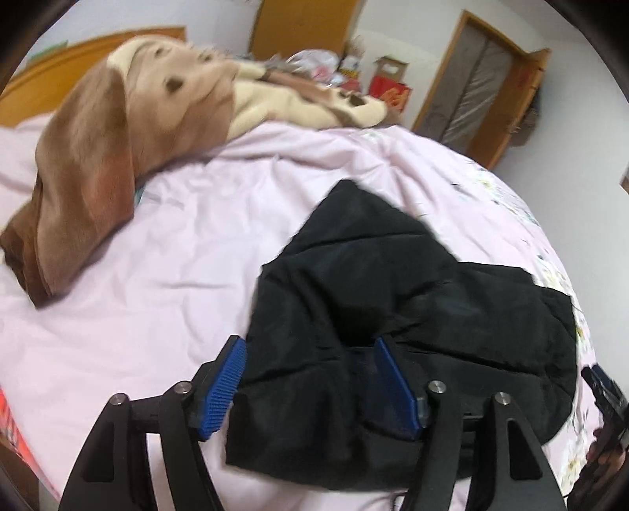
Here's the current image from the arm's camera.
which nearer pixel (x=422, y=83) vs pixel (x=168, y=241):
pixel (x=168, y=241)
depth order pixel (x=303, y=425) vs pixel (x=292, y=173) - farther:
pixel (x=292, y=173)
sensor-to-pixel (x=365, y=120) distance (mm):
739
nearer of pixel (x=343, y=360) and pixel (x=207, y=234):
pixel (x=343, y=360)
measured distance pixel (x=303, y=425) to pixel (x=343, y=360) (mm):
60
